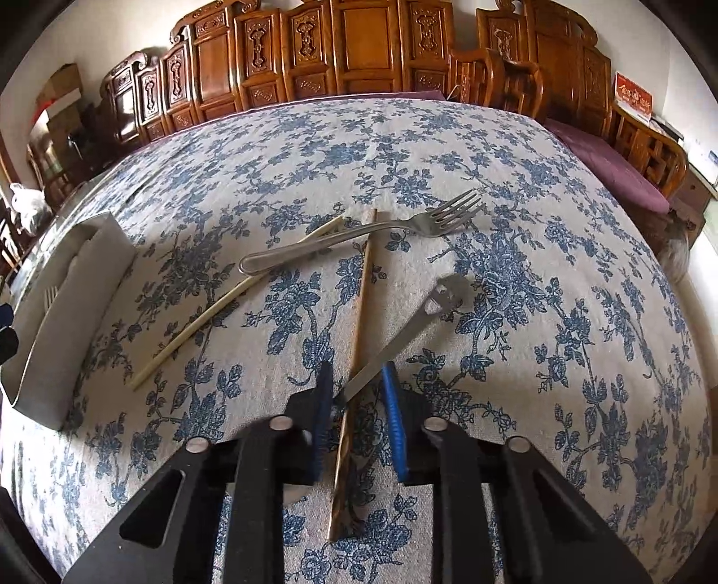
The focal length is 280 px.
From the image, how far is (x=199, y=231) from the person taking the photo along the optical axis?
216 mm

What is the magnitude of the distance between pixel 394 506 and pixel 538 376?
0.320 ft

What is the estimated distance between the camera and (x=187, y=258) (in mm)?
195

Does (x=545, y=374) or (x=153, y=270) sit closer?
(x=545, y=374)

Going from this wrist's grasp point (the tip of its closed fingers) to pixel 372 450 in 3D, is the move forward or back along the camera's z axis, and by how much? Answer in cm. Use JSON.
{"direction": "back", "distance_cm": 1.9}

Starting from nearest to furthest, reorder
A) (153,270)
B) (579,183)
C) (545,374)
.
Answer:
(545,374), (153,270), (579,183)

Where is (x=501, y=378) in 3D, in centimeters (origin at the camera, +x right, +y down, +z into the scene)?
(7.3, 3.8, 12.3)

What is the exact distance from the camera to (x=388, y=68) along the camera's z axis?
2.604ft

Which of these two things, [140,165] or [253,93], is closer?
[140,165]

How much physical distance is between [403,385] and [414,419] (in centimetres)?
4.7

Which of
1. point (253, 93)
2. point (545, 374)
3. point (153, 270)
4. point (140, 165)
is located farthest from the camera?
point (253, 93)

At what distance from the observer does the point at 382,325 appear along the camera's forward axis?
14.7cm

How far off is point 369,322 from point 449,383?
0.053m

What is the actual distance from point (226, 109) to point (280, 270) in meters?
1.304

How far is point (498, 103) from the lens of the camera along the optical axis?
17.67 inches

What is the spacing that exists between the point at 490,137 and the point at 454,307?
1.010ft

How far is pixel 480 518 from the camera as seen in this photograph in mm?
41

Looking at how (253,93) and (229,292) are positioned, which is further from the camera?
(253,93)

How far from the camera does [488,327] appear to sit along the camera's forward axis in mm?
140

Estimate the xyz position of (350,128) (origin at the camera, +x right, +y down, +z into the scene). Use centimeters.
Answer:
(-0.9, -23.8, 32.5)

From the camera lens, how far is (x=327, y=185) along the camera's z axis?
234 millimetres

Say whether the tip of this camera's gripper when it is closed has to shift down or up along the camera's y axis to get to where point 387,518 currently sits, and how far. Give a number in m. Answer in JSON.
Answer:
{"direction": "down", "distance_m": 0.055}

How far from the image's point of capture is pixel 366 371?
0.434ft

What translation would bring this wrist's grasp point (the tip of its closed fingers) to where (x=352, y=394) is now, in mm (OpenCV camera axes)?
(-3, 6, -3)

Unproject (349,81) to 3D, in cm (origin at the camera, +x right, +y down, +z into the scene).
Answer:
(-3.1, -89.5, 85.4)

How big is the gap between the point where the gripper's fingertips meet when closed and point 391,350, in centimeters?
2.2

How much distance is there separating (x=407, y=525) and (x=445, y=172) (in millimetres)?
274
